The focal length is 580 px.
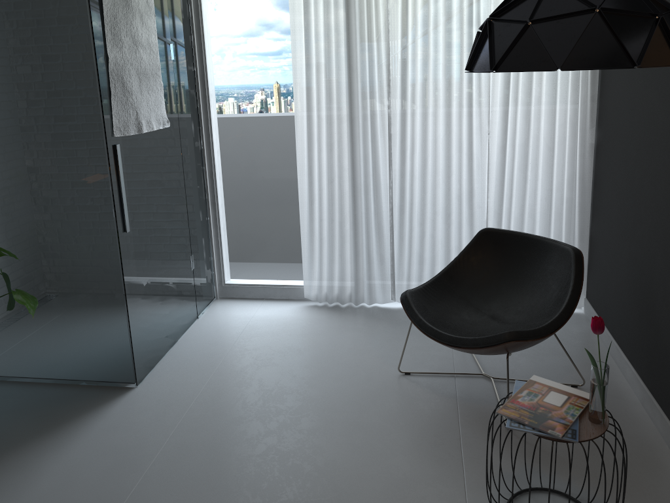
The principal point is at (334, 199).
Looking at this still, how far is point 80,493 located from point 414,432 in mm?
1396

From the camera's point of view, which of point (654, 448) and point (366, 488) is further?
point (654, 448)

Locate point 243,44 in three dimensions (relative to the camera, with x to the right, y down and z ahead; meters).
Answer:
(-0.60, -1.02, 3.80)

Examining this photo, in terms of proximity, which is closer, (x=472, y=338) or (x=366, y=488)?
(x=366, y=488)

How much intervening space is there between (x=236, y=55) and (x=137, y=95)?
973mm

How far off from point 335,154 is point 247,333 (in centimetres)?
126

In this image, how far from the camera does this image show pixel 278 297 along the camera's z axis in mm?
4125

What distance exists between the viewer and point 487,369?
10.1 ft

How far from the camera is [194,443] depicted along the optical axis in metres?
2.56

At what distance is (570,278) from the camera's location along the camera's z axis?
109 inches

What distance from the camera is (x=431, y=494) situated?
2.20m

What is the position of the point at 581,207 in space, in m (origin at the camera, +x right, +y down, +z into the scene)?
(1.53, 0.05, 3.59)

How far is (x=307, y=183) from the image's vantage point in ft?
12.6

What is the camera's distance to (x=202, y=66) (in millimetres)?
3819

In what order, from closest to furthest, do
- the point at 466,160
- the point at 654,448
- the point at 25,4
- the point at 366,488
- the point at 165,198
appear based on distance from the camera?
the point at 366,488 < the point at 654,448 < the point at 25,4 < the point at 165,198 < the point at 466,160

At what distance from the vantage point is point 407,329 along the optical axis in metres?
3.57

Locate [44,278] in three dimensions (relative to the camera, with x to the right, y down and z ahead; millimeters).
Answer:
(-1493, 402, 2974)

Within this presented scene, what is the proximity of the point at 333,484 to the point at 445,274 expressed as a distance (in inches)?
51.8

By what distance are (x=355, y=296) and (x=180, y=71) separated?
1.85 metres

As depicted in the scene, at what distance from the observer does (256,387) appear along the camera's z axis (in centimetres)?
299

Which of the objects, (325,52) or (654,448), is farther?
(325,52)

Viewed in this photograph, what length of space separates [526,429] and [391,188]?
6.78 ft

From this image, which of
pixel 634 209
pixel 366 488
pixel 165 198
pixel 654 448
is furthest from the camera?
pixel 165 198
